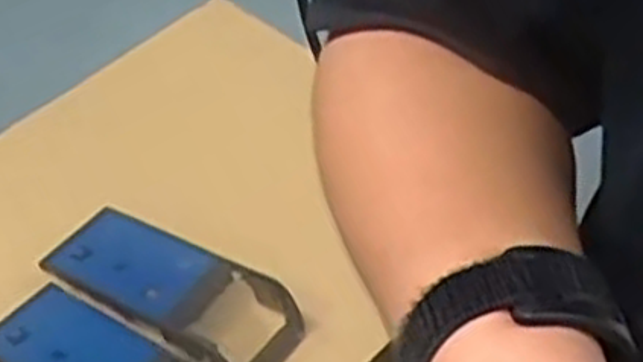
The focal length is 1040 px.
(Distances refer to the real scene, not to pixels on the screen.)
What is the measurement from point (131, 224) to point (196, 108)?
0.243 metres

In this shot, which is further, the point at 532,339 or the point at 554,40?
the point at 554,40

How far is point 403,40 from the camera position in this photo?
0.368m

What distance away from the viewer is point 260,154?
1.126 meters

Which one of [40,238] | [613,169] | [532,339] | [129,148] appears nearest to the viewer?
[532,339]

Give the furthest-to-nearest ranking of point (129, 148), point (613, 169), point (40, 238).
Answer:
point (129, 148) > point (40, 238) > point (613, 169)

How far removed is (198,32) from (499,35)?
0.776m

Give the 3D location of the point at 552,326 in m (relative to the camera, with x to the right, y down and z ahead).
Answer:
(0.055, 0.035, 0.247)

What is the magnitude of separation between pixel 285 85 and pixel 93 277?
34.8 cm

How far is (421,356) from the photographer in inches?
10.17

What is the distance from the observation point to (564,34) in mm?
320

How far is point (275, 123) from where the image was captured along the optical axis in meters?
1.112

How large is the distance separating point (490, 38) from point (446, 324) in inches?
4.93

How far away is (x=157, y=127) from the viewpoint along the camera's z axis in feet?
3.591

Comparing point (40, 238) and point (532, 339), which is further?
point (40, 238)

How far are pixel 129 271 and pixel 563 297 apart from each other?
632 millimetres

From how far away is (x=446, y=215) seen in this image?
297 mm

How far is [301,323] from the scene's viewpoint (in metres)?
0.813

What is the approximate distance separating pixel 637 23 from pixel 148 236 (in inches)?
24.71

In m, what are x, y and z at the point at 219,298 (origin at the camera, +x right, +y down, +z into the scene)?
(-0.080, 0.093, 0.825)

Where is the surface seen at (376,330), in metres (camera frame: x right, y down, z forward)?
(0.042, 0.116, 0.802)

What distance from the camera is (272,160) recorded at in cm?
113.3
